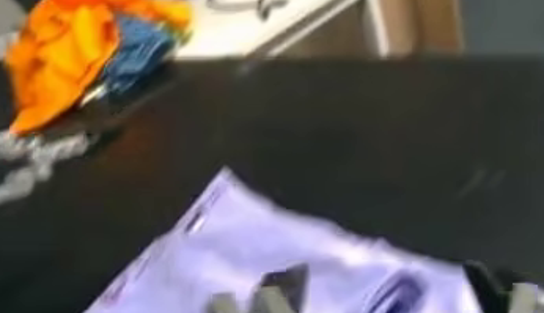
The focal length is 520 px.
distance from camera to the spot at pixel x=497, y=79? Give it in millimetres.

545

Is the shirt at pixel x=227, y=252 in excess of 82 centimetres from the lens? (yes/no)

No

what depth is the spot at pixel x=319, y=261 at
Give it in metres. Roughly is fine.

0.37

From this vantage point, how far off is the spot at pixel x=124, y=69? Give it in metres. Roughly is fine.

0.94

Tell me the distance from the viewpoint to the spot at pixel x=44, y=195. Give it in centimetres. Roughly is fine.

68

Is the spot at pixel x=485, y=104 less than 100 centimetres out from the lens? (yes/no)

Yes

